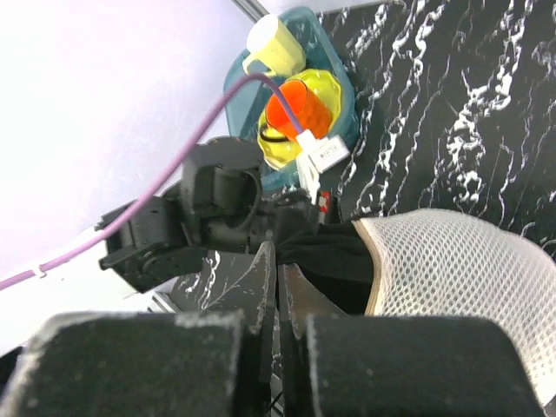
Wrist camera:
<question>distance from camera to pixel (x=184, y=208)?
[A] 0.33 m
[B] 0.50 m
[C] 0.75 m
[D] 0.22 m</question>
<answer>A</answer>
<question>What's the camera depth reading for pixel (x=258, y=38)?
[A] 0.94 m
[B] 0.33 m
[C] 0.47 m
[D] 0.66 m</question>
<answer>D</answer>
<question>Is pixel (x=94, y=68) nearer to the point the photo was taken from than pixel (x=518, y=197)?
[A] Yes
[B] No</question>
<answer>B</answer>
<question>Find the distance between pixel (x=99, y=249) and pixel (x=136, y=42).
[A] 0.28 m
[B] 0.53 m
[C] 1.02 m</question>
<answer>B</answer>
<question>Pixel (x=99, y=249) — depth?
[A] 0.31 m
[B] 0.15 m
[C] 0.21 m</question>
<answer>A</answer>
